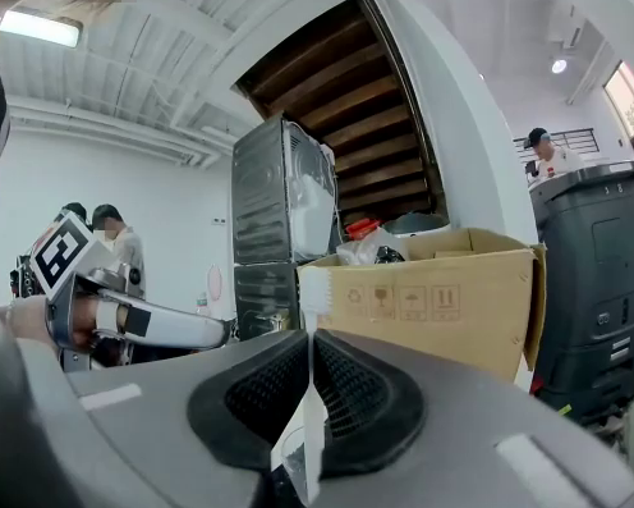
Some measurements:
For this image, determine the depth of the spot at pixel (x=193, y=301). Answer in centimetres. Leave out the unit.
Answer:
222.0
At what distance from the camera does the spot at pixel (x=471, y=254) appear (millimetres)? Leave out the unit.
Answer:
707
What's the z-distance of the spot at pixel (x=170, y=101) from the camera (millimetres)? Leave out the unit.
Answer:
1362
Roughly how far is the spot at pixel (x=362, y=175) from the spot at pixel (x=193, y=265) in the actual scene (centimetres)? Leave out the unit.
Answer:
237.0
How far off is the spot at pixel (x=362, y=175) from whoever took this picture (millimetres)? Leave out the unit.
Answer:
2049
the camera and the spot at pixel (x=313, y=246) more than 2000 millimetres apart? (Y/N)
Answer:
N
